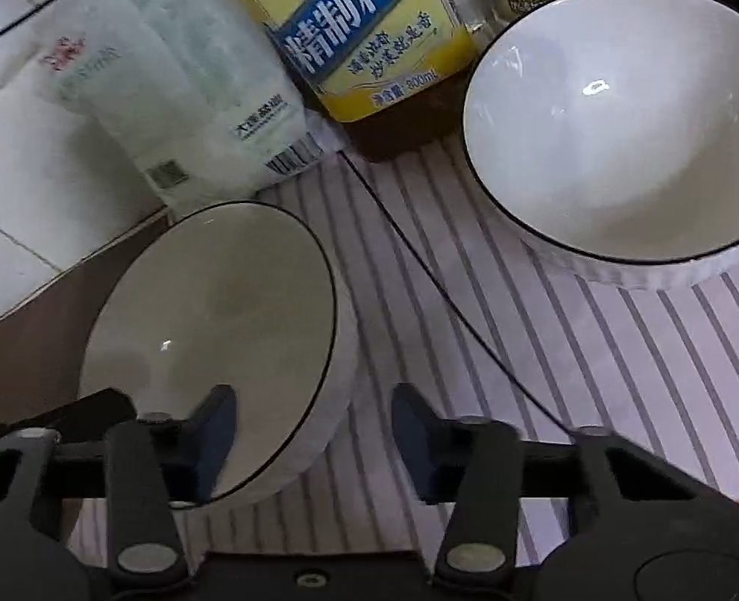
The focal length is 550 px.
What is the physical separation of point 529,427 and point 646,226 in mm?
89

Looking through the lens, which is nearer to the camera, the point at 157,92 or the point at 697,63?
the point at 697,63

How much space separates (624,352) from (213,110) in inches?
8.13

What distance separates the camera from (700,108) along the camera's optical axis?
0.582 feet

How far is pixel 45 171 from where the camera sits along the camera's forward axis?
29.8 centimetres

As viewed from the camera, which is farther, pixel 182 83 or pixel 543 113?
pixel 182 83

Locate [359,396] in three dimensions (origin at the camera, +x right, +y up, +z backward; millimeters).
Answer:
(-4, -39, -222)

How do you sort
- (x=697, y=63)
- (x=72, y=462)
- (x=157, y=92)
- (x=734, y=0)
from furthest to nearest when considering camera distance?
(x=734, y=0)
(x=157, y=92)
(x=697, y=63)
(x=72, y=462)

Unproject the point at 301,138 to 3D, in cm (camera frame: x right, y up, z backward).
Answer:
(-3.3, 8.0, -26.4)

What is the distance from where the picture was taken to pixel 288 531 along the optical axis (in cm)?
20.8

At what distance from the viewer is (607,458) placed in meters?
0.08

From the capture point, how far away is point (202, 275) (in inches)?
8.89

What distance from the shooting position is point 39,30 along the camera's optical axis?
21.9 cm

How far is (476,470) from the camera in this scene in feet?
0.27

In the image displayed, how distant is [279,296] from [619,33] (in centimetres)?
16.9

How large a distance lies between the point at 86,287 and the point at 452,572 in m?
0.35

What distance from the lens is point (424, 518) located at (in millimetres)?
189

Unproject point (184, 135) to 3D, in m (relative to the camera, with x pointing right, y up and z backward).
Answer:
(-0.088, 0.079, -0.247)

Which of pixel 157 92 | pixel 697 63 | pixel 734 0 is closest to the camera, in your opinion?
pixel 697 63

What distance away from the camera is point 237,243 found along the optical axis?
0.22m

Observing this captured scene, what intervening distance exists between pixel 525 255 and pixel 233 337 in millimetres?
123

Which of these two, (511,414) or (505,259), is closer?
(511,414)

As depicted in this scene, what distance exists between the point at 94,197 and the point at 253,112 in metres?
0.15
